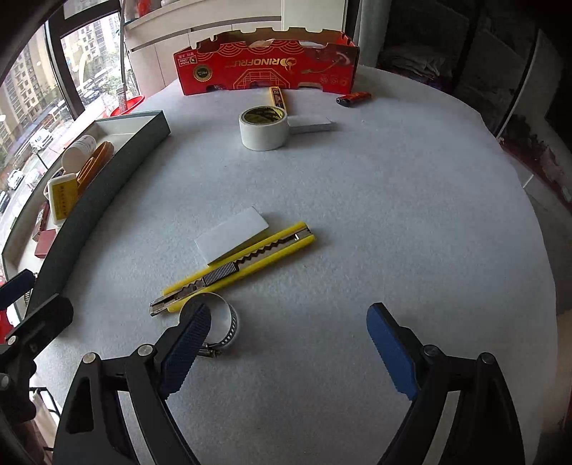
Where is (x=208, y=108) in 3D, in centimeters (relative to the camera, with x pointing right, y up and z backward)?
(-11.5, 19.7, -25.9)

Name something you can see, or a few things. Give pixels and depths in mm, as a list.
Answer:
- card (232,236): 147 mm
- masking tape roll (264,128): 181 mm
- cardboard box (268,68): 254 mm
- table (393,215): 169 mm
- utility knife (236,268): 136 mm

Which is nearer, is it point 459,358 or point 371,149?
point 459,358

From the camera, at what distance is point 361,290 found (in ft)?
0.455

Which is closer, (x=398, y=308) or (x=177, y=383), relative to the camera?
(x=177, y=383)

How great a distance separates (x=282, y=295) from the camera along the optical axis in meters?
0.137

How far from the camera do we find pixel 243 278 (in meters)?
0.142

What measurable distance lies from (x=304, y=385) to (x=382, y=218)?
136 mm

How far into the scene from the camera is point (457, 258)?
150 millimetres

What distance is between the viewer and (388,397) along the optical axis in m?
0.103

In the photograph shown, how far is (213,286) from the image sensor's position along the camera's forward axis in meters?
0.132

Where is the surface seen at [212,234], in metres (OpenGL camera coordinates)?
(-0.053, 0.007, -0.148)

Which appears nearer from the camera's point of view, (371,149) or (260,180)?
(260,180)

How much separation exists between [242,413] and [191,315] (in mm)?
69

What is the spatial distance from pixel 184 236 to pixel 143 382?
0.404ft

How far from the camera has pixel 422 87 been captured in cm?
35.0

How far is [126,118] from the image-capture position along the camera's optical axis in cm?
21.4

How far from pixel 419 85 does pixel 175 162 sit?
0.549 meters
